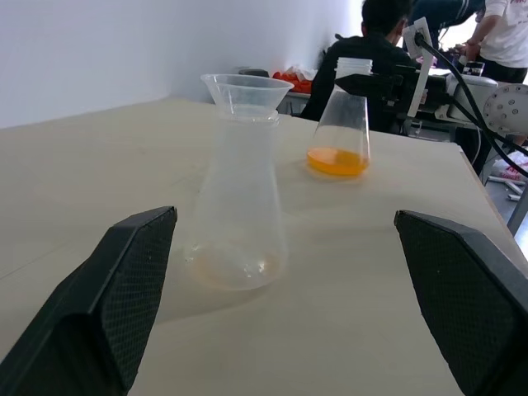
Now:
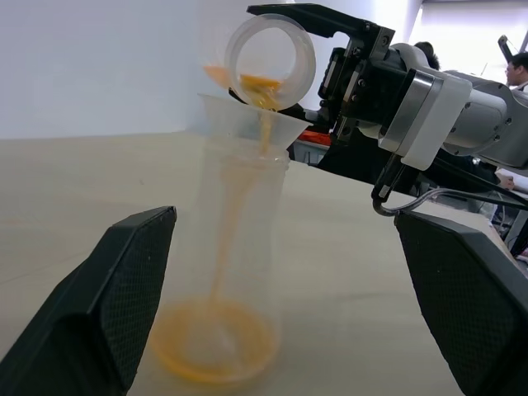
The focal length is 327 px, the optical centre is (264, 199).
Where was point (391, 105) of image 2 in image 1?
moved
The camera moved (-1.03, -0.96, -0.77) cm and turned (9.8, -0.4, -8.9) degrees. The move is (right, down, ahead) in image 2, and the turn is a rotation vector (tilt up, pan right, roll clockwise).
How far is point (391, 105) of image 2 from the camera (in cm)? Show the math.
Match in image 1: it moved, so can't triangulate
Depth by eye ~ 18.5 cm
